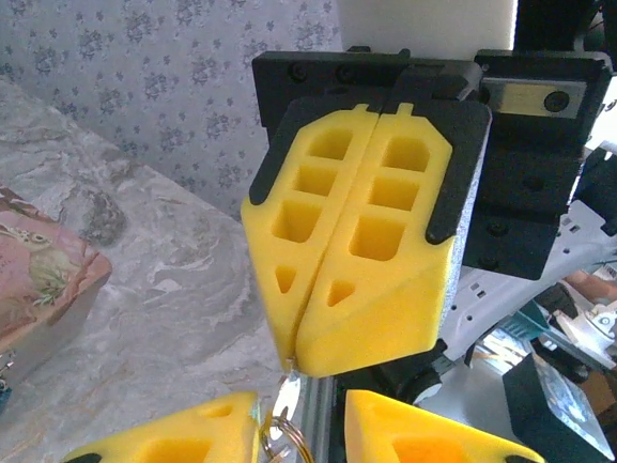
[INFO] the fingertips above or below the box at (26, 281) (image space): below
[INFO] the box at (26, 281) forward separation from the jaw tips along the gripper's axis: 19.0 cm
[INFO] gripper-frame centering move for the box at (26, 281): 19.7 cm left; 7.4 cm down
